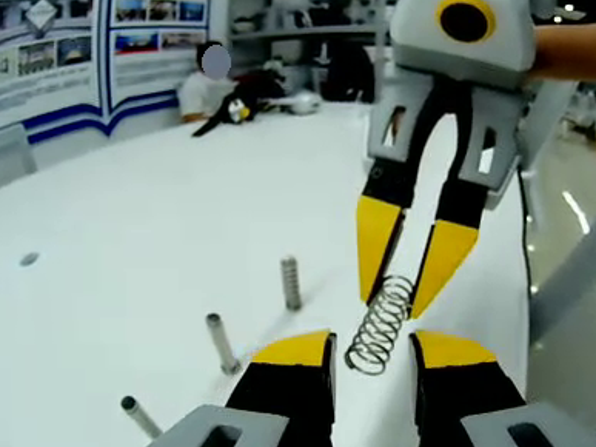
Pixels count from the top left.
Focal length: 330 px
distance camera the point at column 185, row 5
2067 mm
Between the point at column 302, row 74 and the point at column 484, row 190, which is nearer the lens?
The point at column 484, row 190
Tell me how far into the scene the point at column 362, row 50 sits, measured from the camera.
1976 mm
Depth reading at the point at column 447, row 150?
789 mm
